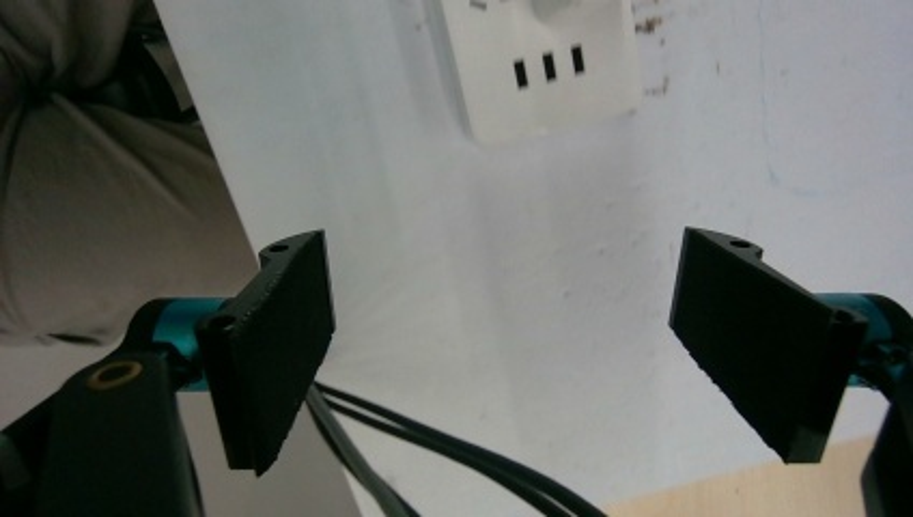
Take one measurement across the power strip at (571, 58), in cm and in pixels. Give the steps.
Real size: about 8.4 cm
Opposite edges: (458, 73), (633, 51)
Size in the image = sqrt((633 - 458)^2 + (73 - 51)^2) = 176 px
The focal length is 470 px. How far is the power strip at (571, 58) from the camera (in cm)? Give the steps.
Depth = focal length * real size / size in the image = 470 * 8.4 / 176 = 22.4 cm
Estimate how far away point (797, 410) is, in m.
0.076
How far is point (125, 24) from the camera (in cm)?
39.4
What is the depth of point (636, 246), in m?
0.281
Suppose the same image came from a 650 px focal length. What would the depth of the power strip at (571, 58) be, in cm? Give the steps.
Depth = focal length * real size / size in the image = 650 * 8.4 / 176 = 31.0 cm
